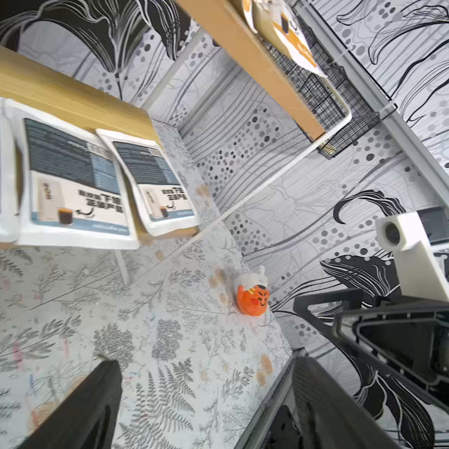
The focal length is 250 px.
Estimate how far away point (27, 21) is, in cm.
43.2
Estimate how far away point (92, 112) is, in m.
0.298
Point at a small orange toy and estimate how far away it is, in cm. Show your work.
Location: (252, 292)
Opposite edges: (237, 290), (268, 290)
Apparent span = 268 - 237 = 31 px
Physical span: about 7.4 cm
Depth = focal length * physical span / apparent span = 250 * 7.4 / 31 = 59.7 cm
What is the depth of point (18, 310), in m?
0.286
